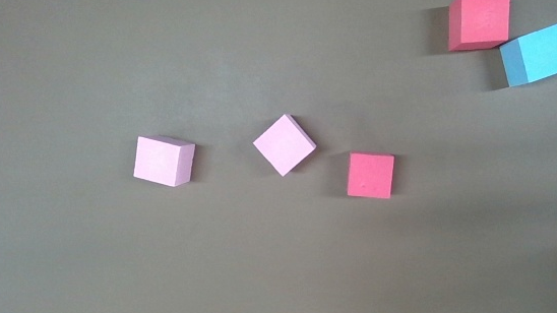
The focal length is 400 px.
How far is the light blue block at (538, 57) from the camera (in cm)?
50.8
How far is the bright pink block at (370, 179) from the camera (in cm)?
55.8
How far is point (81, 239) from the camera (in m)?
0.663
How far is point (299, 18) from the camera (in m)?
0.571
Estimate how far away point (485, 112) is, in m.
0.580
